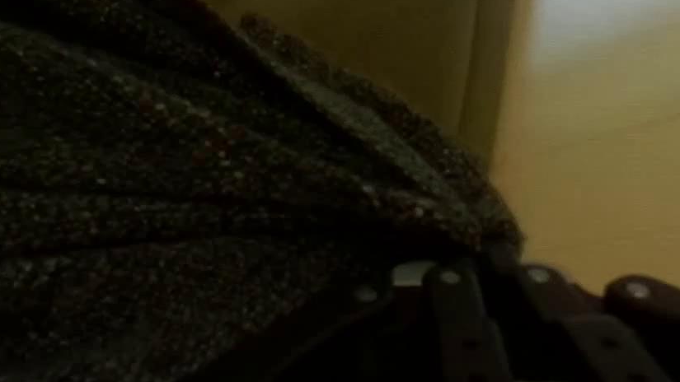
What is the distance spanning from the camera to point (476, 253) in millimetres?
143

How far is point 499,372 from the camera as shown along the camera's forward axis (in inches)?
3.57

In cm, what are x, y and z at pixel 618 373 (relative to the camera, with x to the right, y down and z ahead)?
(4.1, 2.7, 8.9)

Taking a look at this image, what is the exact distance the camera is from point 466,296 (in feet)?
0.391

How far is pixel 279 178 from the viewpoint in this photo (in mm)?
142

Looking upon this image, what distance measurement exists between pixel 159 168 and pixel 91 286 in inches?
1.16

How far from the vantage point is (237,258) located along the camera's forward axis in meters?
0.143

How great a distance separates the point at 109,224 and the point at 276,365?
0.057 meters

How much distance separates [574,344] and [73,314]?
0.328 feet

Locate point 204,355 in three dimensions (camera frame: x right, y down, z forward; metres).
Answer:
(-0.030, 0.036, 0.134)

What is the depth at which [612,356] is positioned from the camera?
0.305 ft

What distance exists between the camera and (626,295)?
0.387 feet

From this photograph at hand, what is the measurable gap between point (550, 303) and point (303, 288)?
5.6 cm

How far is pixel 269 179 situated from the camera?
0.466ft

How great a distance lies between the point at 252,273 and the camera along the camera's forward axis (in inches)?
5.61

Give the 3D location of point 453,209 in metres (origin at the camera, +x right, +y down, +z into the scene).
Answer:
(0.027, 0.004, 0.146)
